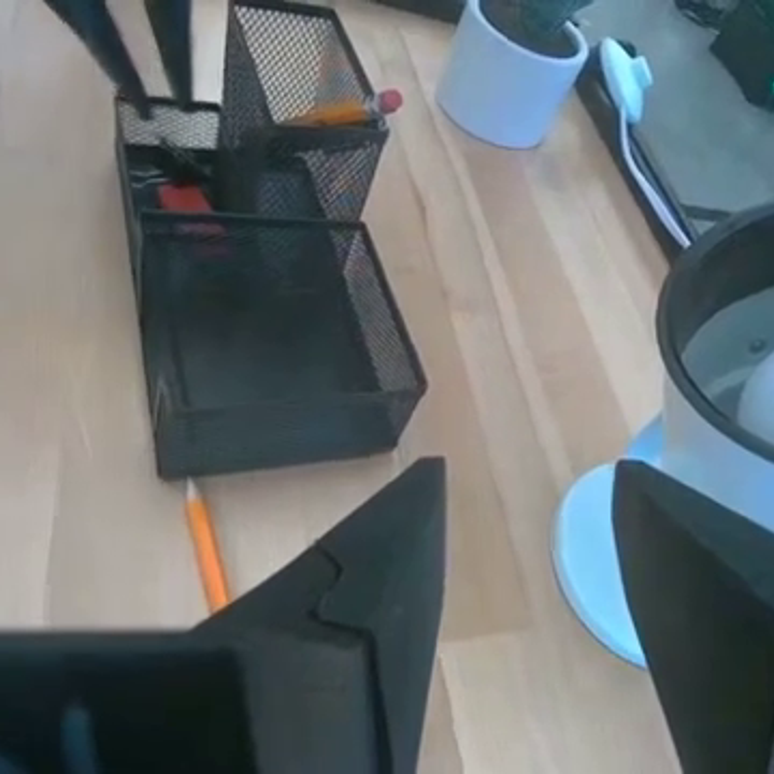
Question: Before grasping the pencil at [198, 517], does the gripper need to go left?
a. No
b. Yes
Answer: b.

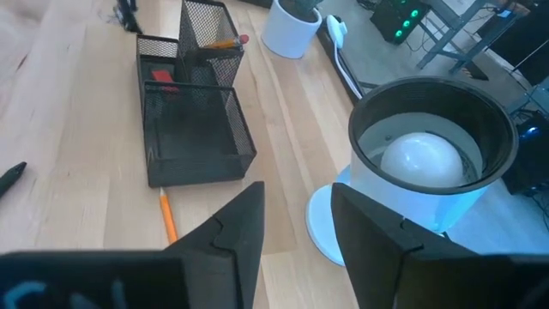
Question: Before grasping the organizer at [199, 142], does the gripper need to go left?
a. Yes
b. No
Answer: a.

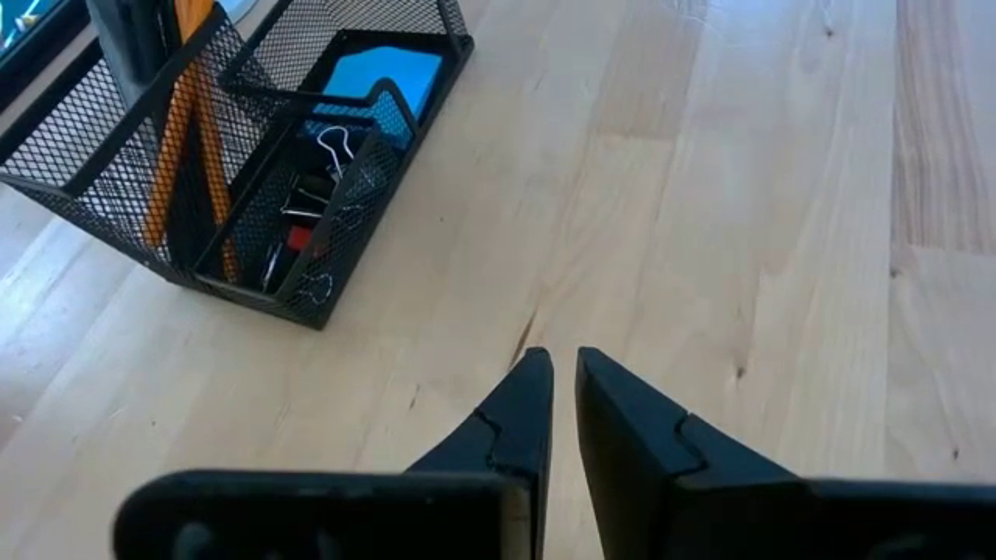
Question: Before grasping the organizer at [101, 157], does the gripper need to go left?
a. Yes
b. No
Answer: a.

